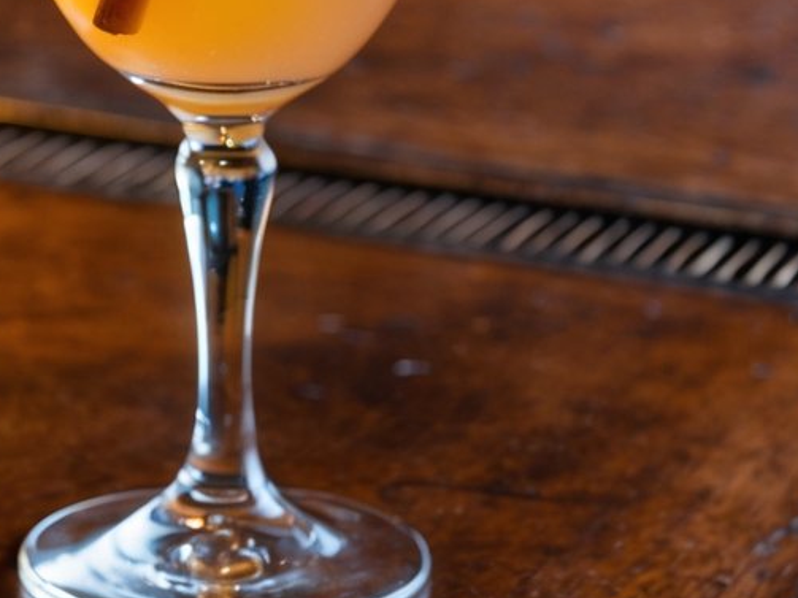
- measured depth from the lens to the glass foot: 686 millimetres
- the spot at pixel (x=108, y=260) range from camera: 793 millimetres
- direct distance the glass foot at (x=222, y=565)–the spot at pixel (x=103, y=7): 92 millimetres
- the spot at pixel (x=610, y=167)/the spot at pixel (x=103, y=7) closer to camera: the spot at pixel (x=103, y=7)
